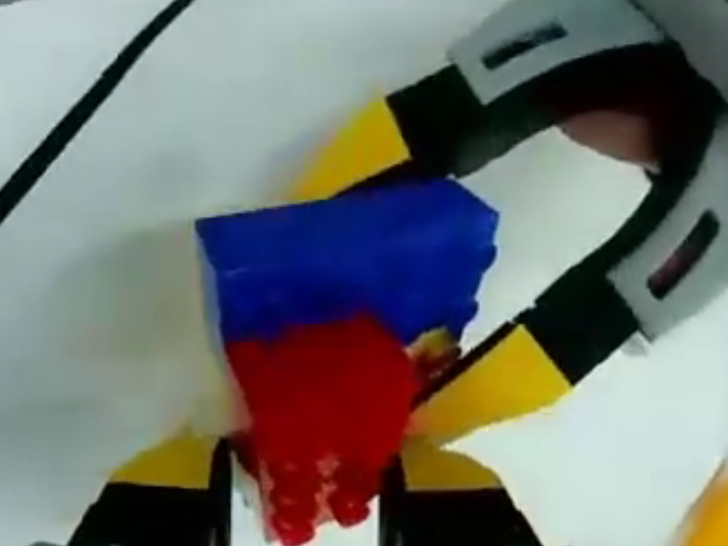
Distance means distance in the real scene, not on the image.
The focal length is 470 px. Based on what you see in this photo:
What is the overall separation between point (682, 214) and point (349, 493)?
10.1 centimetres

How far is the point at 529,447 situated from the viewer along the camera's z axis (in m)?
0.191

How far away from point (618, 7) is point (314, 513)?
0.150m

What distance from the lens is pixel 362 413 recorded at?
8.6cm

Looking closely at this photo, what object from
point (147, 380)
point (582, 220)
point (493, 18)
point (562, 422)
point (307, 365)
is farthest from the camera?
point (582, 220)

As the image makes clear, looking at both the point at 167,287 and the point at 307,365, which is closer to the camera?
the point at 307,365

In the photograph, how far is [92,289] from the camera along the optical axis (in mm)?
139

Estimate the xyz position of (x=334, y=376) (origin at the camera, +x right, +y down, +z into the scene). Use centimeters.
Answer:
(-0.5, 1.9, 8.6)

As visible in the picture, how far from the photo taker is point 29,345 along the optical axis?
125 millimetres

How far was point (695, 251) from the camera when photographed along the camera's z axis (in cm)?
9.4

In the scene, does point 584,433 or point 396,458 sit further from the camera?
point 584,433

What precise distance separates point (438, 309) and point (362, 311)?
0.021 meters

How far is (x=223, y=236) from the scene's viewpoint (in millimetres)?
87

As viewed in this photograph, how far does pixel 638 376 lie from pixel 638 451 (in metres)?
0.044

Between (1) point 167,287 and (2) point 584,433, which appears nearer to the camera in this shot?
(1) point 167,287

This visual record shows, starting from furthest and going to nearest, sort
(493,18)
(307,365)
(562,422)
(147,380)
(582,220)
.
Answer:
(582,220) > (562,422) > (147,380) > (493,18) > (307,365)

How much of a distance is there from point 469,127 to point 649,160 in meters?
0.063

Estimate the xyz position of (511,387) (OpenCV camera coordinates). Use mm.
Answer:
(35, 27, 104)

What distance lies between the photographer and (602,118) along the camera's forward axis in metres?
0.128

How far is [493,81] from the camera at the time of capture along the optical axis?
0.114 meters

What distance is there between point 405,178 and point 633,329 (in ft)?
0.232

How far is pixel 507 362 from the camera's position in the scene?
0.343 ft

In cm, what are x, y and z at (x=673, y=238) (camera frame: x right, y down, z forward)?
(7.6, -0.6, 9.7)
